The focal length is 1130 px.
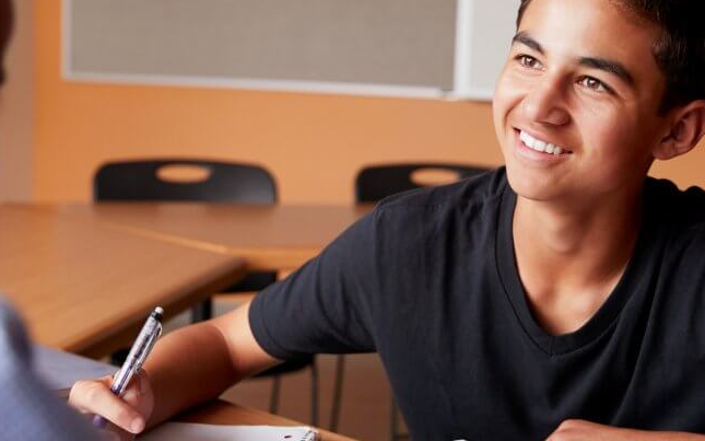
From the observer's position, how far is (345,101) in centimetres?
434

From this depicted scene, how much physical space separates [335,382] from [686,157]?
1477mm

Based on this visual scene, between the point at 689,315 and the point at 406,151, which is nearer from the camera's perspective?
the point at 689,315

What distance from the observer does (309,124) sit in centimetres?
439

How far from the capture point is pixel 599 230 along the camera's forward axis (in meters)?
1.38

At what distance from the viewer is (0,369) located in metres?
0.43

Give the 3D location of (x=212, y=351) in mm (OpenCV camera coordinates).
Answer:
(-174, 163, 1401)

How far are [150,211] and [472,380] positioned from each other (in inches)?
58.5

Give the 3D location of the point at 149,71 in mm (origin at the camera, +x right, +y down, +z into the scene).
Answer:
(-815, -596, 4495)

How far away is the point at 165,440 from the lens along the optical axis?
124cm

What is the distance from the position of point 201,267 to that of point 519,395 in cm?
89

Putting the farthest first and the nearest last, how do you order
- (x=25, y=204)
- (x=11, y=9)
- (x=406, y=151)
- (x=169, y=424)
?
1. (x=406, y=151)
2. (x=25, y=204)
3. (x=169, y=424)
4. (x=11, y=9)

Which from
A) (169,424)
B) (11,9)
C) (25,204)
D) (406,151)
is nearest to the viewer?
(11,9)

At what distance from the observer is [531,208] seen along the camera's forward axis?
140cm

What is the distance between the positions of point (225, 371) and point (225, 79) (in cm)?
312

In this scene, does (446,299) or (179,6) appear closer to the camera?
(446,299)

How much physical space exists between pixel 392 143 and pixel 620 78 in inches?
118

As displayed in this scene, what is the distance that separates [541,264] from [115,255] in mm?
1056

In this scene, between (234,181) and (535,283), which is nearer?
(535,283)

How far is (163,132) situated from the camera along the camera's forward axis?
4.57 meters

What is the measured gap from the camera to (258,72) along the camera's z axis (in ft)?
14.4

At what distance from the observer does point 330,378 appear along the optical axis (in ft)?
12.7

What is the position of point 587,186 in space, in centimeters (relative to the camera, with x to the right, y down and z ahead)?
(28, -4, 135)
